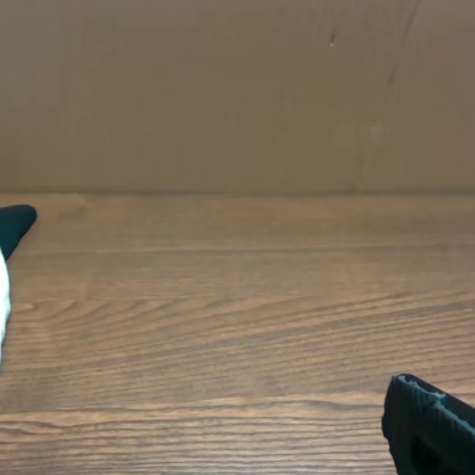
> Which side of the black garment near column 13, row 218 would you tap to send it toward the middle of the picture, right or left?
left
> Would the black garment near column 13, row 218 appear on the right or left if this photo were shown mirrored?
right
